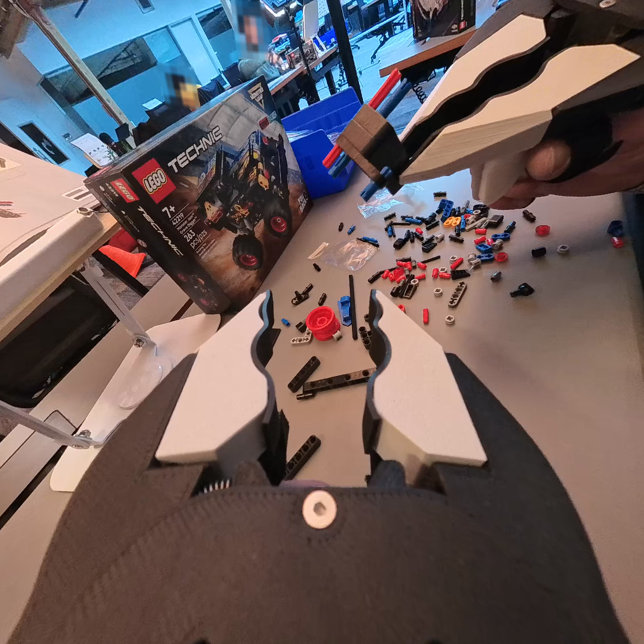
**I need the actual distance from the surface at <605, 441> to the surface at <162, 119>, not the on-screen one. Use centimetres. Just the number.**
366.7

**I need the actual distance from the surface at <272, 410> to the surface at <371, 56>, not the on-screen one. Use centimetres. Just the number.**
588.1

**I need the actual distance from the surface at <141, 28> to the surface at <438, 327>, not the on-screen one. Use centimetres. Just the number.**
787.5

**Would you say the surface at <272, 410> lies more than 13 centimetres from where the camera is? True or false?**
False

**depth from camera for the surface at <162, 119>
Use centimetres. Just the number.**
265.2

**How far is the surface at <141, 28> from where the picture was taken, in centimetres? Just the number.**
491.7

